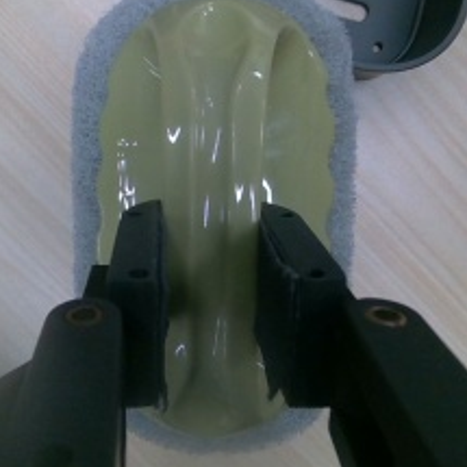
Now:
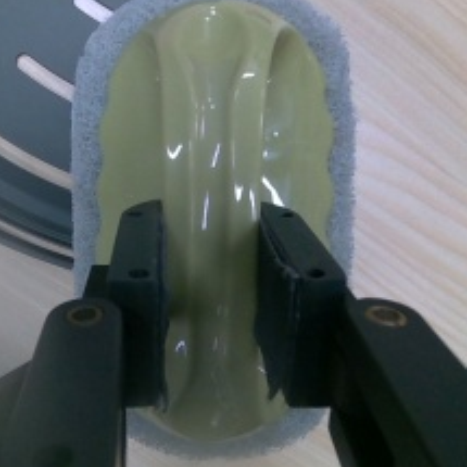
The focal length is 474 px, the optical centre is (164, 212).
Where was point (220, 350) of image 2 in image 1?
moved
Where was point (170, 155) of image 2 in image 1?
moved
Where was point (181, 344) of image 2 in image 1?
moved
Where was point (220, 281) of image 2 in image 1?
moved
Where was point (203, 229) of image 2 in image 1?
moved
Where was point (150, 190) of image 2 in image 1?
moved
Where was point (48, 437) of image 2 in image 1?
on the gripper
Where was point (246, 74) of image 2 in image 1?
moved
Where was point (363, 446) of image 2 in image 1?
on the gripper
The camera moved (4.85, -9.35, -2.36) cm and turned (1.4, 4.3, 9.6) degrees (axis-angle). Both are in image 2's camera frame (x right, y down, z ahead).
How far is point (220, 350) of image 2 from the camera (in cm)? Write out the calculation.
In image 1: it moved, so can't triangulate
Estimated depth ≈ 9.5 cm
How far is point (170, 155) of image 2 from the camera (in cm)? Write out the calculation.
In image 1: it moved, so can't triangulate
Estimated depth ≈ 9.6 cm
